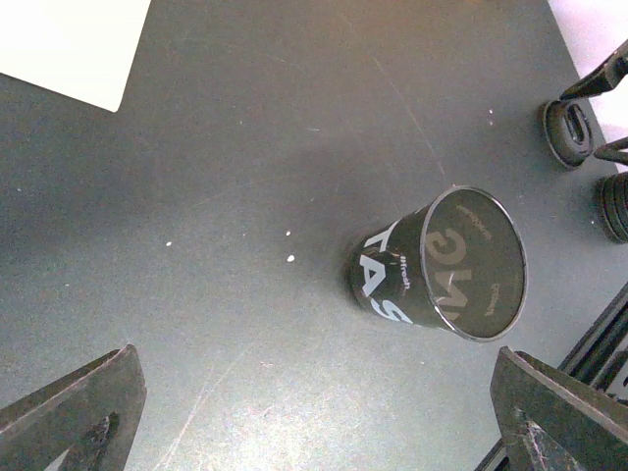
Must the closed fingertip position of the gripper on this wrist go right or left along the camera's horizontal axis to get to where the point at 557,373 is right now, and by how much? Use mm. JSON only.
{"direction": "right", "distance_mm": 49}

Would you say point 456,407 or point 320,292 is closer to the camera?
point 320,292

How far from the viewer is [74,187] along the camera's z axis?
0.21 metres

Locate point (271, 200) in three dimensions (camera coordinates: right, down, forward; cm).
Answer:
(-3.0, -2.6, 26.5)

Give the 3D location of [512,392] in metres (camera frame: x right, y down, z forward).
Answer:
(0.044, 0.035, 0.085)

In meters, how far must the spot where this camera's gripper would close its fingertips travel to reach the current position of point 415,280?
0.13

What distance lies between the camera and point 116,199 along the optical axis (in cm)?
21.8

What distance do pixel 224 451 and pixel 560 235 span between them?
0.41m

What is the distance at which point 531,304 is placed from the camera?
38.6cm

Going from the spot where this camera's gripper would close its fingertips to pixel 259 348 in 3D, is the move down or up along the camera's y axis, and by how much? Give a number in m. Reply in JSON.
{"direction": "down", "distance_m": 0.037}

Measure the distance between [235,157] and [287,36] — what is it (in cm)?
11.1

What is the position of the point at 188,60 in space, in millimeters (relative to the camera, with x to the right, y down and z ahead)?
(-83, -117, 252)

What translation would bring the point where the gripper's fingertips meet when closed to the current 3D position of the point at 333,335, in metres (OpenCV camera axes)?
(0.012, 0.035, 0.176)

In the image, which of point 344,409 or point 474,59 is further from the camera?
point 474,59

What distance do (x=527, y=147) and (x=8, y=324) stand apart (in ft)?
1.57

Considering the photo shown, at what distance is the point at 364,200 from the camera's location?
0.30 meters

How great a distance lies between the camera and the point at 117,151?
0.22 meters

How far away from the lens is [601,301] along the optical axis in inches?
17.77

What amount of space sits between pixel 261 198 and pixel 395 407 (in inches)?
7.24

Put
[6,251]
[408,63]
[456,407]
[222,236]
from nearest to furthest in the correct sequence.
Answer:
1. [6,251]
2. [222,236]
3. [456,407]
4. [408,63]

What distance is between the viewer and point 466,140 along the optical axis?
37.7 centimetres

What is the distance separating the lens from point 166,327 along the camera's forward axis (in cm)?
22.1

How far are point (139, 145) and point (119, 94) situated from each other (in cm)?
3.2

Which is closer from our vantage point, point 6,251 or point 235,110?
point 6,251

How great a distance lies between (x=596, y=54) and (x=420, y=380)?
1.766 feet

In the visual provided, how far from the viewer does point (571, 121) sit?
451 mm

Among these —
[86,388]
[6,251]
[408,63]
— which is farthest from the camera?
[408,63]
